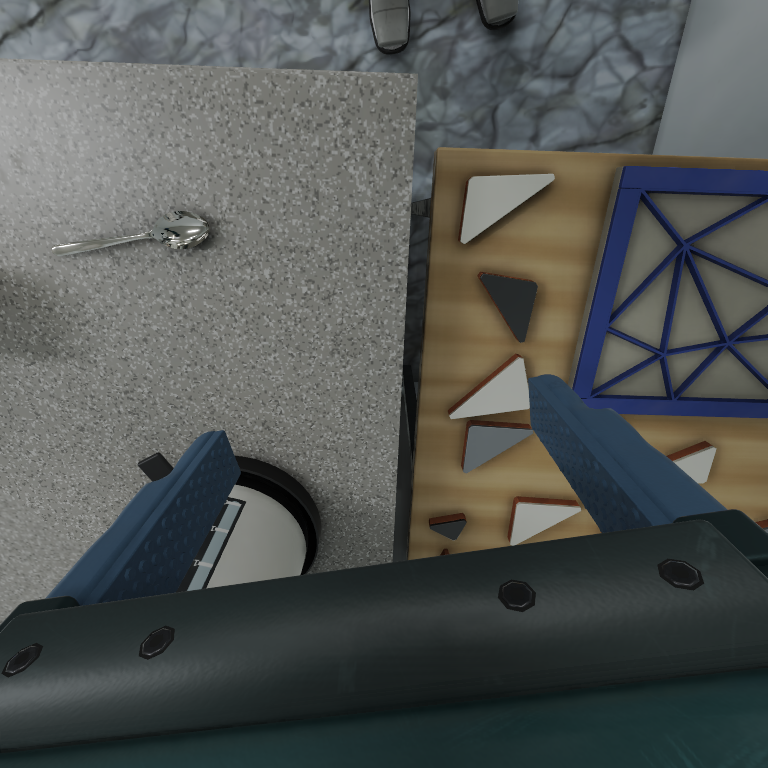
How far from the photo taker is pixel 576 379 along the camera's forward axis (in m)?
0.445

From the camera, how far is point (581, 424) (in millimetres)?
111

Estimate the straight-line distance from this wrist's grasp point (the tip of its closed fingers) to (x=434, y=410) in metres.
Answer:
0.336

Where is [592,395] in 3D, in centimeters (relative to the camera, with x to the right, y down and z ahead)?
(23.0, 1.3, 45.2)

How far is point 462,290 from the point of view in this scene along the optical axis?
1.401ft

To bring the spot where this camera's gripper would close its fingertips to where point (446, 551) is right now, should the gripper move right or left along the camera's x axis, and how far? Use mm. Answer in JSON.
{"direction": "right", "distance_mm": 88}

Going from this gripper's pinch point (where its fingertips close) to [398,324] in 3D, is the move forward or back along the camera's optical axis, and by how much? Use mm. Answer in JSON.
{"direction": "forward", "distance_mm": 218}

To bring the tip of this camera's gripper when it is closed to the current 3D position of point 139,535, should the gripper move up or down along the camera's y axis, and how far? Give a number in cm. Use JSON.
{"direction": "down", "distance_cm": 2.2}

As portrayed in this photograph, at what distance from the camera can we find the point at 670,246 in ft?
1.300

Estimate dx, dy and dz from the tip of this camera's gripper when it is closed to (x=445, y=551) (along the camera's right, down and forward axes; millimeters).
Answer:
(87, 213, 408)

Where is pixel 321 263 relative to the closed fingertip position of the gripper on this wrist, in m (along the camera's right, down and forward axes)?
(-0.051, -0.119, 0.197)

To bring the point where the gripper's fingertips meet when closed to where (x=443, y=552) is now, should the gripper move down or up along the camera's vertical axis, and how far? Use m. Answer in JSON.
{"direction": "down", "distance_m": 0.215}

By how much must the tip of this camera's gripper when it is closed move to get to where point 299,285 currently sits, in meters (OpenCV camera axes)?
(-0.071, -0.102, 0.205)

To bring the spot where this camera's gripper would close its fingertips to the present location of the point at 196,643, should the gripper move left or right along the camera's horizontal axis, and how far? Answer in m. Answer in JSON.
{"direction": "left", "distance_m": 0.023}

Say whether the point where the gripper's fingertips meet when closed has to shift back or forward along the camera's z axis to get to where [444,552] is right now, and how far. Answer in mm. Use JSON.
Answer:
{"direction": "forward", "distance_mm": 407}

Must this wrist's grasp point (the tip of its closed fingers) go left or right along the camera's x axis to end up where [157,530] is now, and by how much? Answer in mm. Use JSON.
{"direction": "left", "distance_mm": 56}

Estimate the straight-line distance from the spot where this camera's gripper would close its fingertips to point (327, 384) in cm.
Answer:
24.7
